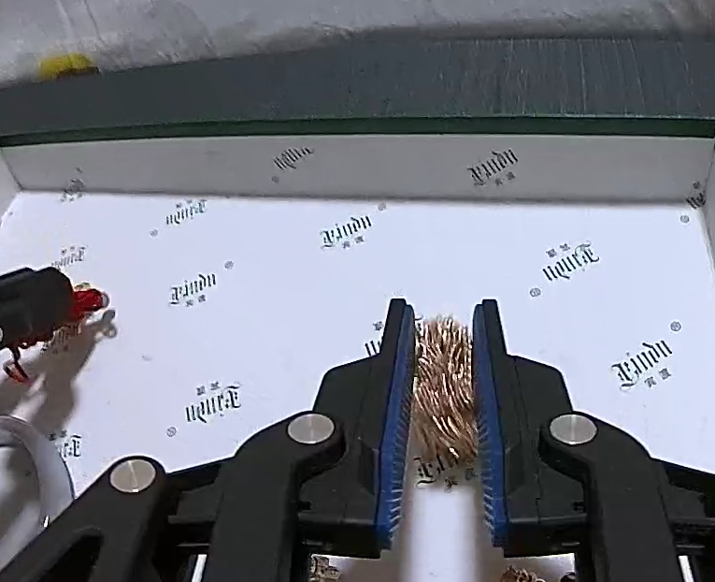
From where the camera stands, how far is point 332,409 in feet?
0.305

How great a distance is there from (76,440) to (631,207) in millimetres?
203

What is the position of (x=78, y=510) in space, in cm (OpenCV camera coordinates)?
(-3.8, 3.1, 6.8)

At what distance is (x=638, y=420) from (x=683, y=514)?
0.252 ft

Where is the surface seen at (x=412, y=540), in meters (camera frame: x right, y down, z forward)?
(0.012, 0.063, 0.135)

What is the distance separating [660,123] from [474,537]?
0.134m

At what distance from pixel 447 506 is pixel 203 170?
15.7cm

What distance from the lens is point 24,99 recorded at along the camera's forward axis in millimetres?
404

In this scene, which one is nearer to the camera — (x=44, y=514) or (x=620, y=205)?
(x=44, y=514)

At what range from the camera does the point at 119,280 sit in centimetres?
21.5

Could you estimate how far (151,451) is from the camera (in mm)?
165

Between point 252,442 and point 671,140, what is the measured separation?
6.05 inches

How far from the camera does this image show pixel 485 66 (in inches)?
11.32

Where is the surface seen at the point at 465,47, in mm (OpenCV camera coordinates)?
(61, -140, 307)

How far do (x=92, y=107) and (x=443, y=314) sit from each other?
311 millimetres

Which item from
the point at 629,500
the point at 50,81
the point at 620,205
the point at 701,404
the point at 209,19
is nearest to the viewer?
the point at 629,500

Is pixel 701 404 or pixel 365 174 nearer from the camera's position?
pixel 701 404

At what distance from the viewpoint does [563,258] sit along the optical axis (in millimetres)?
175

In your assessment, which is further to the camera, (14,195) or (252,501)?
(14,195)

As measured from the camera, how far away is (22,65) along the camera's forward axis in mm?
449

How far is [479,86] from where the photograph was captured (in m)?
0.276

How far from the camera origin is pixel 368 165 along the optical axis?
20.0 centimetres

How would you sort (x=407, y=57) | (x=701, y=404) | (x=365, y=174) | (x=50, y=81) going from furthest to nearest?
(x=50, y=81), (x=407, y=57), (x=365, y=174), (x=701, y=404)
